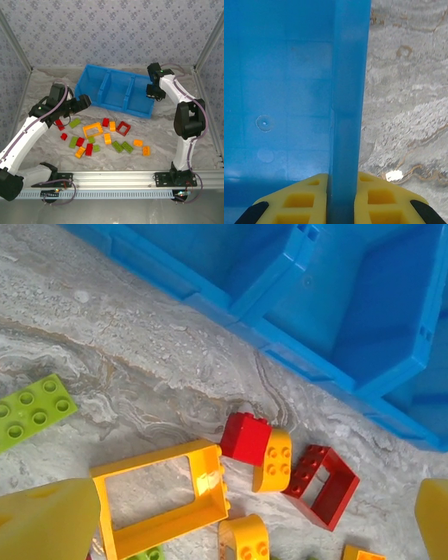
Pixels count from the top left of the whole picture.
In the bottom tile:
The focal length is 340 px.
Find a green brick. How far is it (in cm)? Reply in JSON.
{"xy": [19, 415], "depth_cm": 22.6}
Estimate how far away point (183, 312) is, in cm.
31.5
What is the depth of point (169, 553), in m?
0.29
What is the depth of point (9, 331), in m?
0.24
